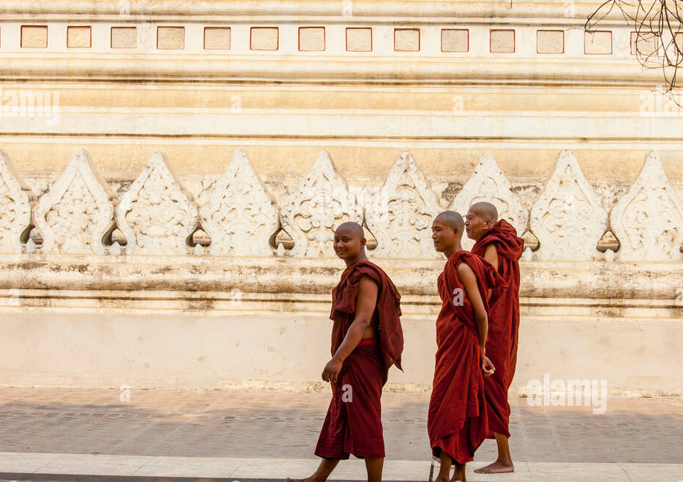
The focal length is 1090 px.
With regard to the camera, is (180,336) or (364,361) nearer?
(364,361)

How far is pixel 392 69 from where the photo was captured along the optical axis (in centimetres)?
1150

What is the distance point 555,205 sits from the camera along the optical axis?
1027 centimetres

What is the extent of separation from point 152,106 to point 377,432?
6.61 meters

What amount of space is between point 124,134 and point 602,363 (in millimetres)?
5440

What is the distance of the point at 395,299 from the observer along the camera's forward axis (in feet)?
20.3

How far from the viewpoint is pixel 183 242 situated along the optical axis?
33.9 feet

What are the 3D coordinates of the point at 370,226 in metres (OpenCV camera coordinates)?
(0.28, -0.13, 10.40)

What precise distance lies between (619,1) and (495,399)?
590 centimetres

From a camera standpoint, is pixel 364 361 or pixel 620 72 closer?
pixel 364 361

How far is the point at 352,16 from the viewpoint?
11598 mm

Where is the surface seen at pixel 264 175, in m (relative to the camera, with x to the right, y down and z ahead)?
(-0.80, -0.69, 11.38)

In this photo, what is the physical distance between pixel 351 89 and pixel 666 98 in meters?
3.29

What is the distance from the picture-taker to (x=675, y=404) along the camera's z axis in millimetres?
9427

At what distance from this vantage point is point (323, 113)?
1152 centimetres

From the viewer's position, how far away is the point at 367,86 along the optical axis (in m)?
11.6

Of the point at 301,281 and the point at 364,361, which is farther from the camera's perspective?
the point at 301,281

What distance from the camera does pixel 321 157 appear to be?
1044 centimetres

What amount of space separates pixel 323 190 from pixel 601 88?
337cm

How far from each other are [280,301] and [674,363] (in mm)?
3632

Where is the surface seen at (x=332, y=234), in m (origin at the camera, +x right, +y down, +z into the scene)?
(-0.08, -0.06, 10.38)
